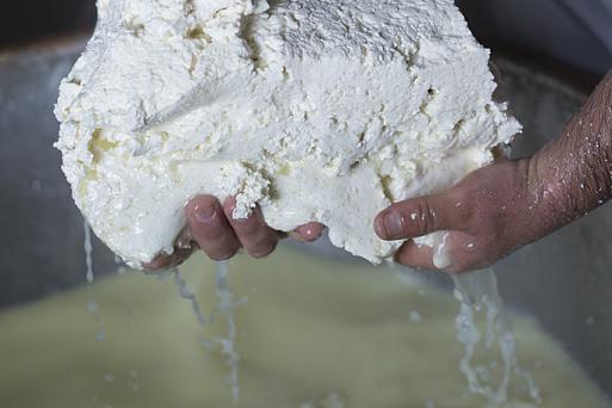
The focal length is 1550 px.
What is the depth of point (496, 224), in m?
1.127
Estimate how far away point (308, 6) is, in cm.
111.9
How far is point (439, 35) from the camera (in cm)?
111.1
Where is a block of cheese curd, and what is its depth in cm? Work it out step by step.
Position in the image: (270, 97)
Opposite edges: (55, 111), (492, 79)
Size in the image = sqrt((492 - 55)**2 + (111 - 79)**2) = 438 px
Physical size ~ 31.0 cm
Distance from the camera = focal length * physical size / size in the image = 1550 * 31.0 / 438 = 109.7 cm
